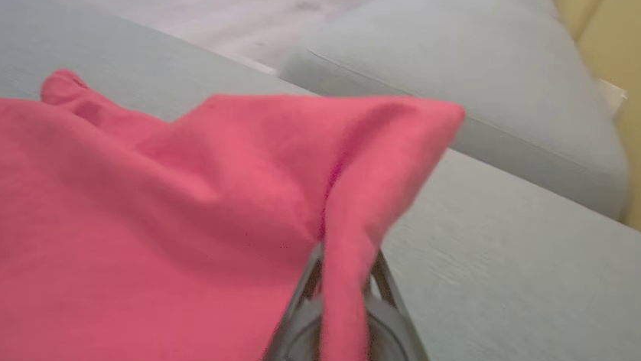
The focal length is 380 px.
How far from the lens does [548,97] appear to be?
0.59 m

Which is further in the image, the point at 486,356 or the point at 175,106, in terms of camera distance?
the point at 175,106

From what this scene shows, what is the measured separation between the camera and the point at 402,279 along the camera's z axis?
19.6cm

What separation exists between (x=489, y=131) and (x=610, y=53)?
0.68m

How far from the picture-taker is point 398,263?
204 millimetres

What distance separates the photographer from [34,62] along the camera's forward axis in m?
0.30

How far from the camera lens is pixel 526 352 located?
176mm

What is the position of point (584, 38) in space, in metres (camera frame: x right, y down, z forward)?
(0.849, -0.458, 1.202)

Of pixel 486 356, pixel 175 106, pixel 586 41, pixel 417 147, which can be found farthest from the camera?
pixel 586 41

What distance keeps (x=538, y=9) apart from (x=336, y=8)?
1.06m

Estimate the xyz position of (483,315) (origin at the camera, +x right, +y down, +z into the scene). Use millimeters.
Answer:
(86, 72, 189)

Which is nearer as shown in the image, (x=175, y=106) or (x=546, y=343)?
(x=546, y=343)

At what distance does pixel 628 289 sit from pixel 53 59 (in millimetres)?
458

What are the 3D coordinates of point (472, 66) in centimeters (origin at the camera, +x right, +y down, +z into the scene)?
(23.9, -17.9, 60.2)

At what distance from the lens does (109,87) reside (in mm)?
289

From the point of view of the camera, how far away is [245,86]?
351 mm

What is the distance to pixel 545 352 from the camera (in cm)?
17.9

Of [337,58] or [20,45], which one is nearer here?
[20,45]

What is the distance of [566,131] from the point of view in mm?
526

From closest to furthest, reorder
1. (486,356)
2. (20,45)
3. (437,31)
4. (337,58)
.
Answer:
(486,356), (20,45), (337,58), (437,31)

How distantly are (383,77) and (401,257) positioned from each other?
398 mm

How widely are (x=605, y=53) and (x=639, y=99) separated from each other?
37.6cm

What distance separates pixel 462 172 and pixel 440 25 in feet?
1.69
